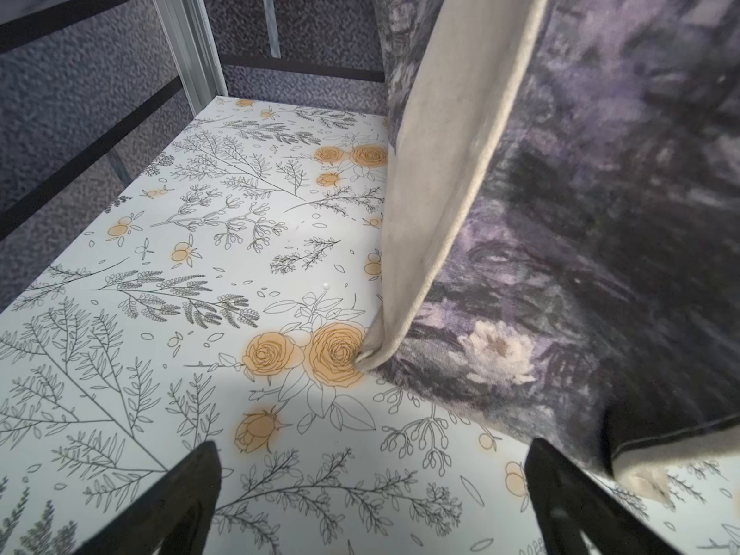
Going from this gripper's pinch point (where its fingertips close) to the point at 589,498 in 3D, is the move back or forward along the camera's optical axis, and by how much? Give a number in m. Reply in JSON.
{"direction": "back", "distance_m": 0.025}

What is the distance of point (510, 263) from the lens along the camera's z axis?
15.3 cm

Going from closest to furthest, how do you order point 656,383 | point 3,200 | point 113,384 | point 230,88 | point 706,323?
point 706,323 < point 656,383 < point 113,384 < point 3,200 < point 230,88

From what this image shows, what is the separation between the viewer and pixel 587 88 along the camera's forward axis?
0.11 metres

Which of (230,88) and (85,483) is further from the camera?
(230,88)

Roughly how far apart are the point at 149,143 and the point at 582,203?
408 millimetres

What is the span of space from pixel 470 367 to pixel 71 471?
0.20m

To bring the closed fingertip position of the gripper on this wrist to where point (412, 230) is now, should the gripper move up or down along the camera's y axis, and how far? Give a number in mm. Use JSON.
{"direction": "up", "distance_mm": 72}

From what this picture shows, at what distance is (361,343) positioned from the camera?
0.19 metres

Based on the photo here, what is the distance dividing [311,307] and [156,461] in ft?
0.34

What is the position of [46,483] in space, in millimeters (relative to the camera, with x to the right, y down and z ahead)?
(-146, 87, 140)

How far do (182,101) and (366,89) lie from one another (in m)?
0.23

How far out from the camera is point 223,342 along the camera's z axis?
7.28 inches

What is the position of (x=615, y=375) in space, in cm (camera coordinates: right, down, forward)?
(11.4, 4.3, 14.6)

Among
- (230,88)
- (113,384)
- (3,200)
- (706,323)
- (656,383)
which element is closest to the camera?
(706,323)

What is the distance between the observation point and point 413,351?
17.1 centimetres

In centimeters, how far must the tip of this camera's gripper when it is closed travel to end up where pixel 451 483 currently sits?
7.7

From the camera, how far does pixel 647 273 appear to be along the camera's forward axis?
0.11 meters

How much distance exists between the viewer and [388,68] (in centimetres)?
26.1

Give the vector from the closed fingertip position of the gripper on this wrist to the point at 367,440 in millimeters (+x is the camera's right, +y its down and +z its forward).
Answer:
(-1, 27, 62)

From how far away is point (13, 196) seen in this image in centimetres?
22.7

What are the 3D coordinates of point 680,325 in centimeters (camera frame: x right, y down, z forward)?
(11.0, 1.6, 11.0)

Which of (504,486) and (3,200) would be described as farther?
(3,200)

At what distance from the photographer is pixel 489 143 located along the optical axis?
10.6cm

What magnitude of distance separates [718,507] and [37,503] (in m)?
0.31

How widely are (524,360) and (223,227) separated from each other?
222 mm
